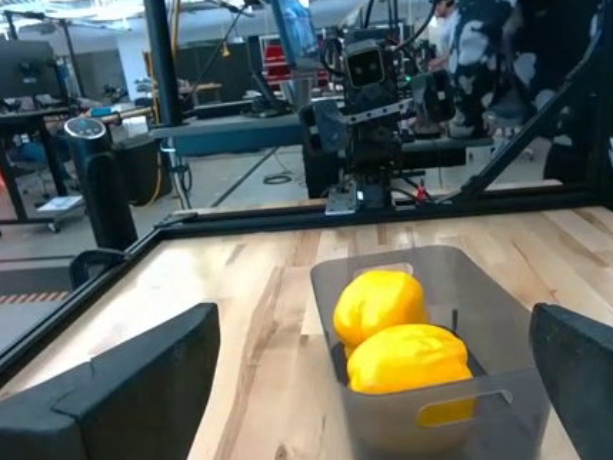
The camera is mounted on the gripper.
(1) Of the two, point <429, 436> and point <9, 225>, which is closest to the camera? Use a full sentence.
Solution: Of point <429, 436> and point <9, 225>, the camera is closer to point <429, 436>.
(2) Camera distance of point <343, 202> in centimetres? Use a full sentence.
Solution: The depth at point <343, 202> is 81.2 cm.
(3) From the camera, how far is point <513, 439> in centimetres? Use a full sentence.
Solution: Point <513, 439> has a depth from the camera of 26.9 cm.
